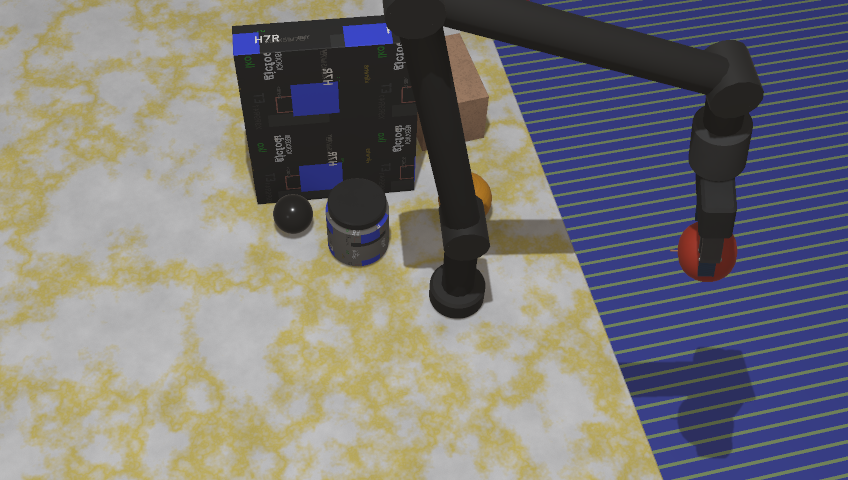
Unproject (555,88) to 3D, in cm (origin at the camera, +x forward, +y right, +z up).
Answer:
(268.6, 33.7, 38.9)

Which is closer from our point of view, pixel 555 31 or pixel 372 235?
pixel 555 31

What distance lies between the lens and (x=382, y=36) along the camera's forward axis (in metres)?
1.309

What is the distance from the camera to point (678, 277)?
7.766ft

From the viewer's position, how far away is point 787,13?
9.429 ft

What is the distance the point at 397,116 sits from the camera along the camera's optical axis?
141.8 centimetres

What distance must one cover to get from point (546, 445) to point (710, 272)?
0.313 m

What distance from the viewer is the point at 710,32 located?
111.08 inches

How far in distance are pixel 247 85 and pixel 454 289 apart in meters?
0.380

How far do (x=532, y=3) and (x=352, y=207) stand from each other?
0.471 meters

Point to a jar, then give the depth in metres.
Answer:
[357, 222], 1.398 metres

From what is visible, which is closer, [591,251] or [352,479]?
[352,479]

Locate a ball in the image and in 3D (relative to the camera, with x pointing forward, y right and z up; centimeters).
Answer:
(293, 214), at (146.5, -18.3, 3.6)

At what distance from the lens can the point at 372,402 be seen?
1360 mm

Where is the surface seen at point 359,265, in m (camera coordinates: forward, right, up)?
(1.472, -0.091, -0.036)

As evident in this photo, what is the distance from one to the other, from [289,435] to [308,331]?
153 mm

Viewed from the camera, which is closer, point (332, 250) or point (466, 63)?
point (332, 250)

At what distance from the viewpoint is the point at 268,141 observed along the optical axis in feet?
4.669

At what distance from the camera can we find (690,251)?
1391 millimetres
